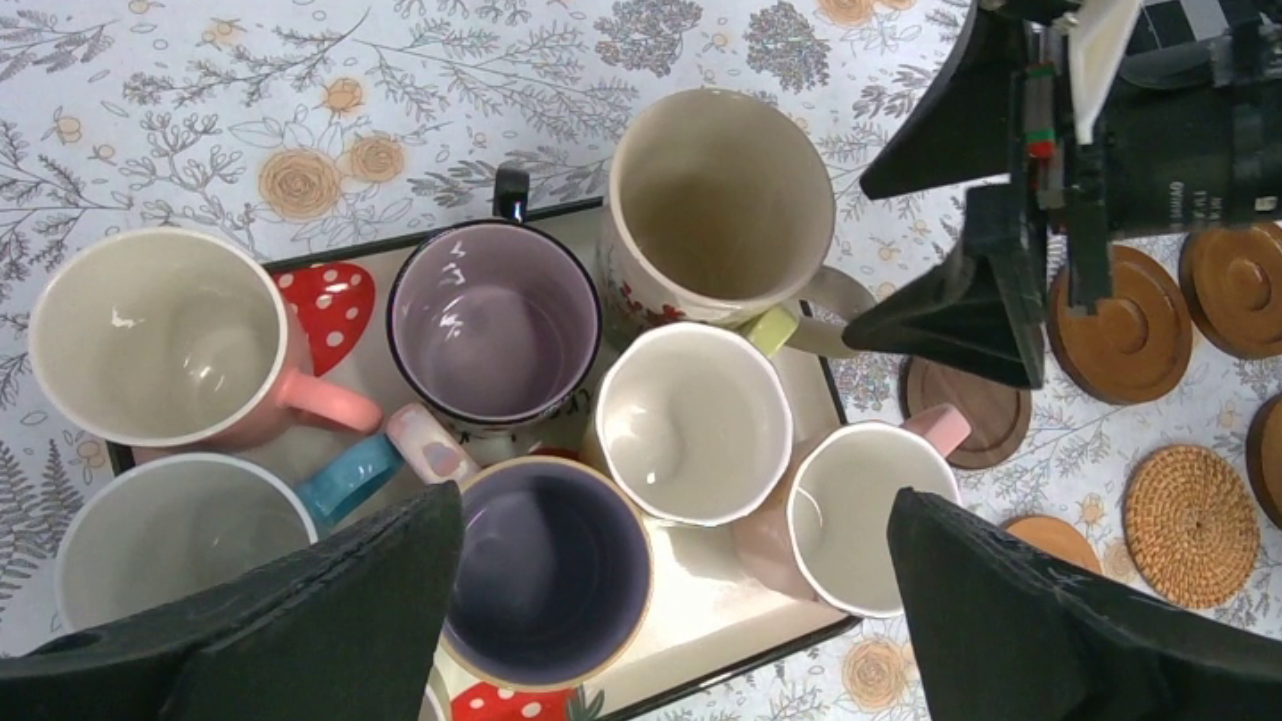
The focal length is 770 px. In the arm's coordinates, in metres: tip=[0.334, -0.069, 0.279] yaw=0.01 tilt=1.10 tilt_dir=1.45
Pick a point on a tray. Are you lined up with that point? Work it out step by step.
Tray: at (723, 625)
Spot straight below the gripper: (574, 541)
Offset right in the picture ≈ 0.092 m
Offset up in the picture ≈ -0.040 m
Picture right, in the arm's axes = (cos(yaw), sin(yaw)) = (cos(0.01), sin(0.01)) = (1.000, 0.010)
Picture up, in the arm's axes = (-sin(yaw), cos(yaw)) = (-0.010, 1.000)
Move = offset right × picture right + offset up × picture up = 0.092 × (1.000, 0.010) + (-0.040) × (-0.010, 1.000) = (0.092, -0.039) m
Target = tip + move = (0.334, -0.069) + (0.092, -0.039) = (0.426, -0.108) m
Length of the move = √(0.092² + (-0.039)²) = 0.100 m
Lined up (within 0.02 m)? 0.100 ≥ 0.02, so no
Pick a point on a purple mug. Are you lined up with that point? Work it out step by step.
Purple mug: at (491, 295)
Spot straight below the gripper: (574, 541)
Offset right in the picture ≈ -0.040 m
Offset up in the picture ≈ 0.130 m
Picture right, in the arm's axes = (cos(yaw), sin(yaw)) = (cos(0.01), sin(0.01)) = (1.000, 0.010)
Picture up, in the arm's axes = (-sin(yaw), cos(yaw)) = (-0.010, 1.000)
Move = offset right × picture right + offset up × picture up = -0.040 × (1.000, 0.010) + 0.130 × (-0.010, 1.000) = (-0.041, 0.130) m
Target = tip + move = (0.334, -0.069) + (-0.041, 0.130) = (0.293, 0.061) m
Length of the move = √((-0.041)² + 0.130²) = 0.136 m
Lined up (within 0.02 m)? 0.136 ≥ 0.02, so no
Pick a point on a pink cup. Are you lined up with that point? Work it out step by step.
Pink cup: at (812, 520)
Spot straight below the gripper: (574, 541)
Offset right in the picture ≈ 0.116 m
Offset up in the picture ≈ 0.013 m
Picture right, in the arm's axes = (cos(yaw), sin(yaw)) = (cos(0.01), sin(0.01)) = (1.000, 0.010)
Picture up, in the arm's axes = (-sin(yaw), cos(yaw)) = (-0.010, 1.000)
Move = offset right × picture right + offset up × picture up = 0.116 × (1.000, 0.010) + 0.013 × (-0.010, 1.000) = (0.116, 0.014) m
Target = tip + move = (0.334, -0.069) + (0.116, 0.014) = (0.450, -0.055) m
Length of the move = √(0.116² + 0.014²) = 0.117 m
Lined up (within 0.02 m)? 0.117 ≥ 0.02, so no
